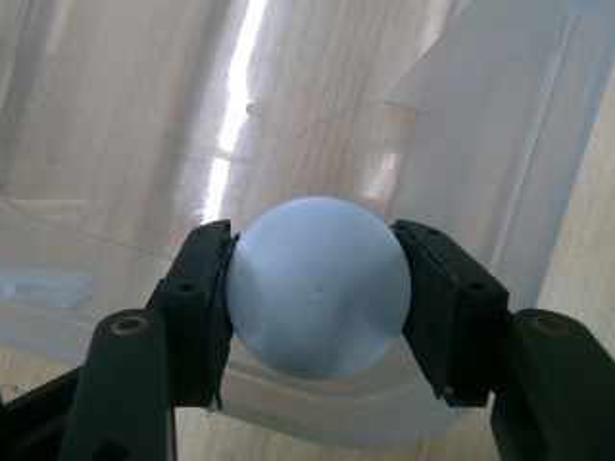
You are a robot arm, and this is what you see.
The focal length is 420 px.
How far apart, point to point, are the spot at [123, 131] and the pale blue ball at pixel [318, 287], in cm?
About 13.5 cm
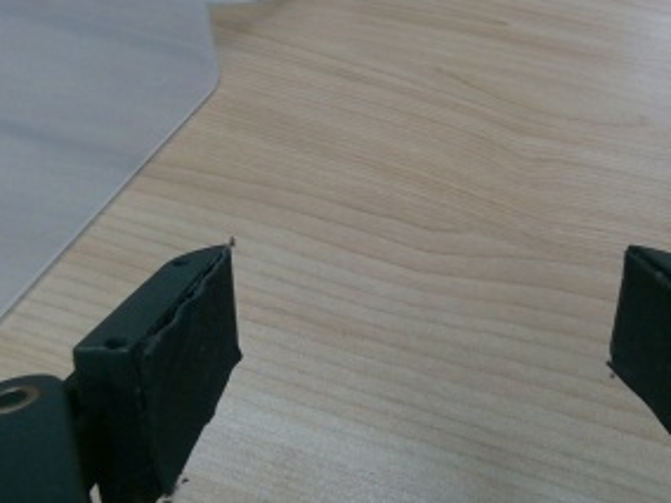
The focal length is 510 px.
How far apart, point to point, are the box wall at pixel [22, 123] and the spot at [270, 407], in cm?
About 15.8 cm
